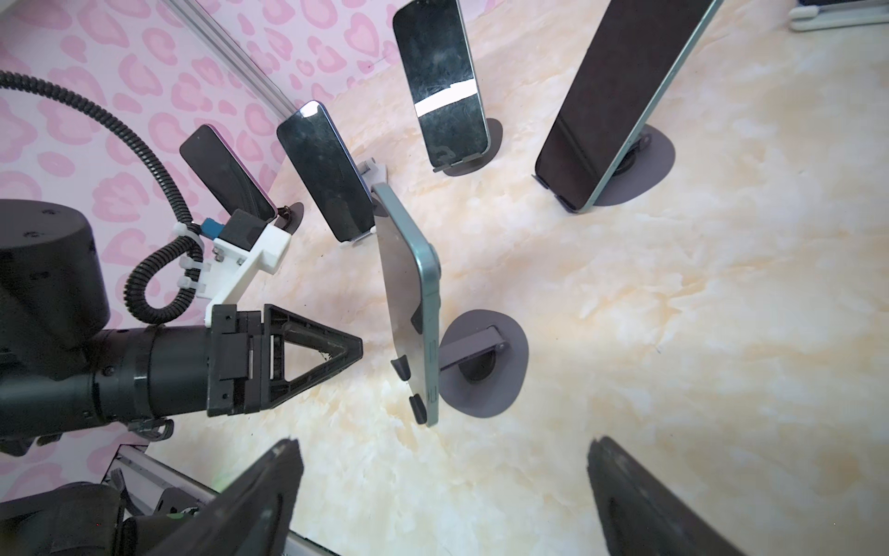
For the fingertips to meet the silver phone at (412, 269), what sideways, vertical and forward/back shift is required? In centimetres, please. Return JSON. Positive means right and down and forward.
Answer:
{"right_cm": -1.1, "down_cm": -3.3, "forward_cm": 5.6}
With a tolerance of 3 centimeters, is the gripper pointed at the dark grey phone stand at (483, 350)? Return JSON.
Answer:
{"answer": false}
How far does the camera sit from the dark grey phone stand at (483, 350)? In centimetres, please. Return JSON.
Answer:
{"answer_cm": 24.3}
